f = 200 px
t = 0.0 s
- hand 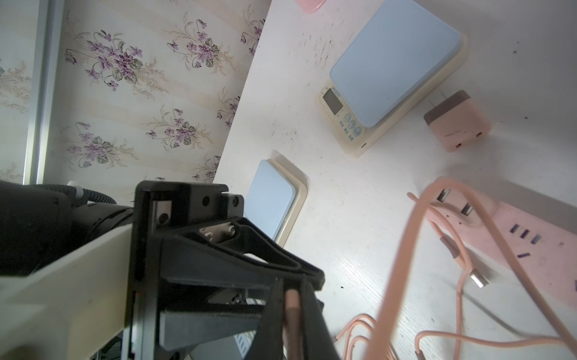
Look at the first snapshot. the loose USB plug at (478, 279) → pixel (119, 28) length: 0.754 metres
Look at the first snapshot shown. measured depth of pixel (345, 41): 0.351 metres
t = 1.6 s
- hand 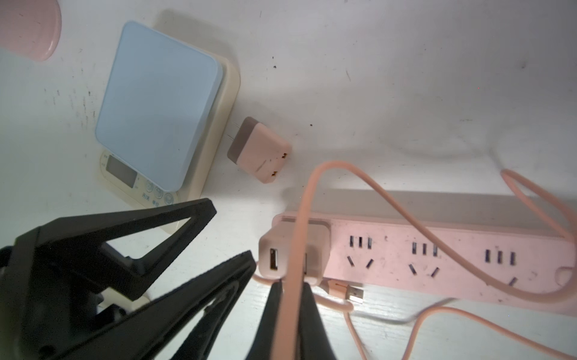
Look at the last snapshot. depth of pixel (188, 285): 0.089 metres
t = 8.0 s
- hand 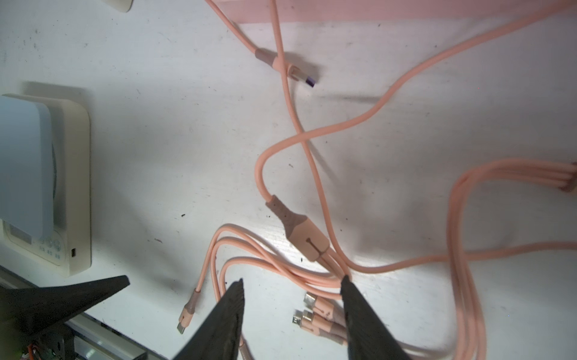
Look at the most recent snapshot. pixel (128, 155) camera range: 0.199 metres
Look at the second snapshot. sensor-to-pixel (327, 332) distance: 0.189 metres
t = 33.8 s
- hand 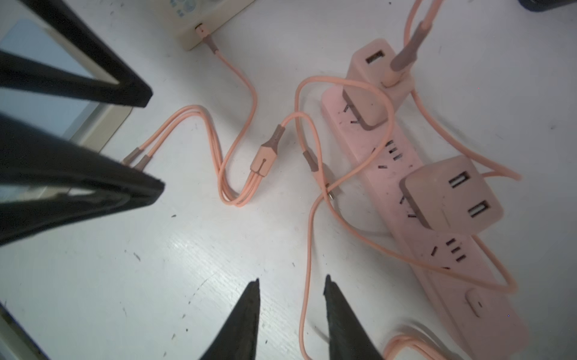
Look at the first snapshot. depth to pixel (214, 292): 0.119 metres
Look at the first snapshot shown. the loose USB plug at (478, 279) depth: 0.197 metres
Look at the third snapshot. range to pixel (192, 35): 0.162 metres
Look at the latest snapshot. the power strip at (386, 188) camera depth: 0.164 metres
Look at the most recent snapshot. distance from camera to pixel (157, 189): 0.093 metres
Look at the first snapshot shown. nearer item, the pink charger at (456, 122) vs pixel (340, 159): the pink charger at (456, 122)
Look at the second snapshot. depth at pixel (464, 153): 0.156 metres
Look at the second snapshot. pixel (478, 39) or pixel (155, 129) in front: pixel (478, 39)
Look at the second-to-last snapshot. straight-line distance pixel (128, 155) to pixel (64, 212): 0.089 metres
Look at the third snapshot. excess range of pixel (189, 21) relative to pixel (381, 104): 0.038 metres
